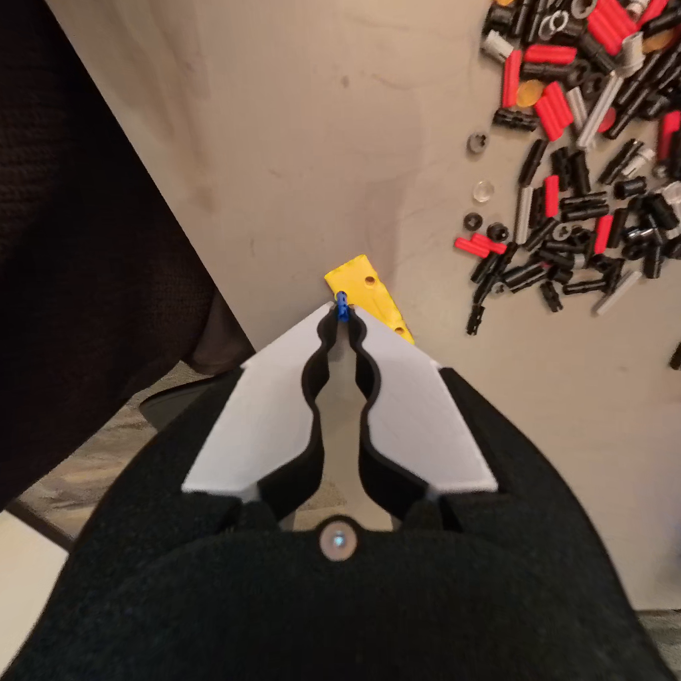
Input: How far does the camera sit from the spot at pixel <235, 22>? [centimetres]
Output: 11.8 centimeters.
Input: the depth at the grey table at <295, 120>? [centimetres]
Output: 13.2 centimeters.
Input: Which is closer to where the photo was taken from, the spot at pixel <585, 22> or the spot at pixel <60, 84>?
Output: The spot at pixel <585, 22>.
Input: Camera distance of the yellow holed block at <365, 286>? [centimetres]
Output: 16.0 centimeters.
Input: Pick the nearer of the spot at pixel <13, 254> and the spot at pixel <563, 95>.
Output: The spot at pixel <563, 95>.
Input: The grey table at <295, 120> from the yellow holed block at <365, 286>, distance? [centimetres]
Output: 7.6 centimeters.
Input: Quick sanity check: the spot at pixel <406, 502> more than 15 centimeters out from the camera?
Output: Nope.
